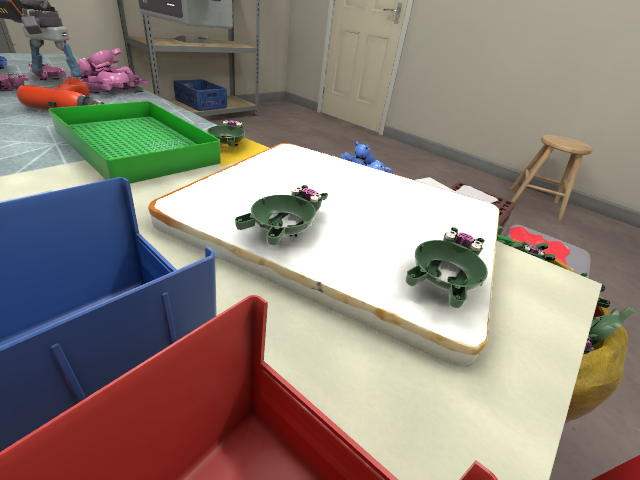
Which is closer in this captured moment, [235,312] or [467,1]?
[235,312]

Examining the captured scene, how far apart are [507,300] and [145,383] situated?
0.413 meters

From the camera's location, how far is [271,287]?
389 mm

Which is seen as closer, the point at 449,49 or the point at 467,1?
the point at 467,1

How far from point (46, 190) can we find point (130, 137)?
0.231 meters

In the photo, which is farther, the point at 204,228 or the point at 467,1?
the point at 467,1

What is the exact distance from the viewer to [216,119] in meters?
3.108

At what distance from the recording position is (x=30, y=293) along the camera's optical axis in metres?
0.289

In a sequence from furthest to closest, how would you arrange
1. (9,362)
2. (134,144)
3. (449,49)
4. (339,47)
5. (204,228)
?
(339,47) > (449,49) > (134,144) > (204,228) > (9,362)

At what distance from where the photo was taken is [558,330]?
0.388 meters

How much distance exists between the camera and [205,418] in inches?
8.56

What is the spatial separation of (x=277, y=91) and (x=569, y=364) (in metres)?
4.127

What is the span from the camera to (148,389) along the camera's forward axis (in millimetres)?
165

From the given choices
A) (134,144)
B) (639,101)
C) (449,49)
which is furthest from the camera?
(449,49)

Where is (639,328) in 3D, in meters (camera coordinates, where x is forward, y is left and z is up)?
(1.433, -1.369, -0.379)

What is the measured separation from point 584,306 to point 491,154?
8.745ft

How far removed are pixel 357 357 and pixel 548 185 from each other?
2.841 meters

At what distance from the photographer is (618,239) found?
82.54 inches

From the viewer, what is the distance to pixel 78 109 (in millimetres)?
699

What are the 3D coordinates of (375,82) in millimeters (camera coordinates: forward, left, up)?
(3213, -533, 1513)

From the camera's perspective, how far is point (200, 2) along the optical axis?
0.934m

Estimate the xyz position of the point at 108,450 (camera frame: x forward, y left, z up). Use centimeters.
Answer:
(16.1, 10.2, -10.1)

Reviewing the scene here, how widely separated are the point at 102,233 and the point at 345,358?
0.843ft
